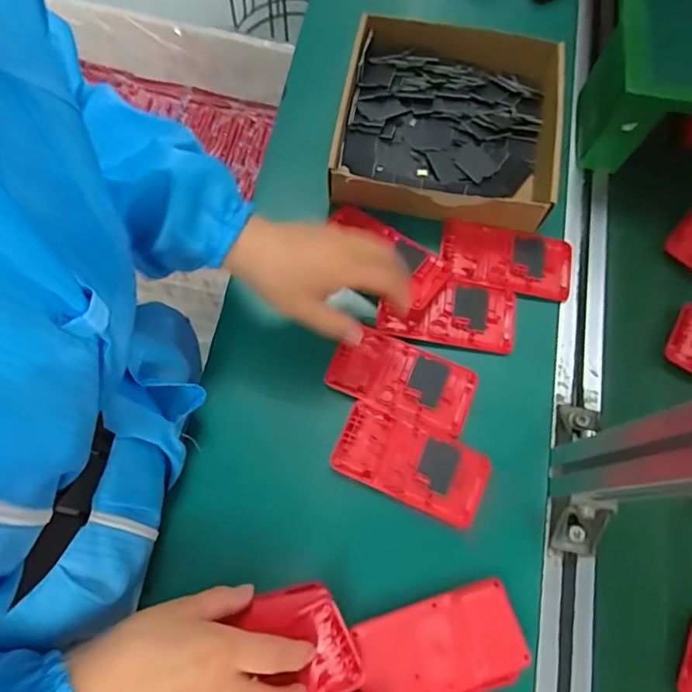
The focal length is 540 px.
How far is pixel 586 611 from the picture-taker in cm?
42.6

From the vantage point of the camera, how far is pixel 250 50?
1.03 metres

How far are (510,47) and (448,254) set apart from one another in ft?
0.74

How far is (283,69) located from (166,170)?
82.7cm

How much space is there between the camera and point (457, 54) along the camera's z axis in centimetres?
54.8

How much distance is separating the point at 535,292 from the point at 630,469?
0.697ft

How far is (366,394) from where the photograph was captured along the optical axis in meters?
0.45

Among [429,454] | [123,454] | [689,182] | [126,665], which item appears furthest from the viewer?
[689,182]

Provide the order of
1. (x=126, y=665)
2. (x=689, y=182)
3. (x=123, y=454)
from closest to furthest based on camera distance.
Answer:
(x=126, y=665)
(x=123, y=454)
(x=689, y=182)

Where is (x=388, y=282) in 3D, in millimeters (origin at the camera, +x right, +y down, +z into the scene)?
(29, -44, 374)

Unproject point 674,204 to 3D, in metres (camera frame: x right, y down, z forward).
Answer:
(0.365, -0.157, 0.599)

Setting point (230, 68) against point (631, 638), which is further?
point (230, 68)

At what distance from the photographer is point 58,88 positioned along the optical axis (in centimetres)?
21.5

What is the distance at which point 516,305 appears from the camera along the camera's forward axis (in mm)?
491

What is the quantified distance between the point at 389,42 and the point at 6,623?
0.59 m

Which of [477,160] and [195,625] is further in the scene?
[477,160]

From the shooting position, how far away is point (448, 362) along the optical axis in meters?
0.47

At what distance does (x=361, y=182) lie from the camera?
469 millimetres

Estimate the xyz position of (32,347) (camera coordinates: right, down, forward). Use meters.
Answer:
(-0.129, 0.000, 0.221)

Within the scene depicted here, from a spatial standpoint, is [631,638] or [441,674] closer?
[441,674]

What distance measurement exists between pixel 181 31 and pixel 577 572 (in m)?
1.10

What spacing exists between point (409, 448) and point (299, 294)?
0.16 meters

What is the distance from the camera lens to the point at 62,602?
1.045ft
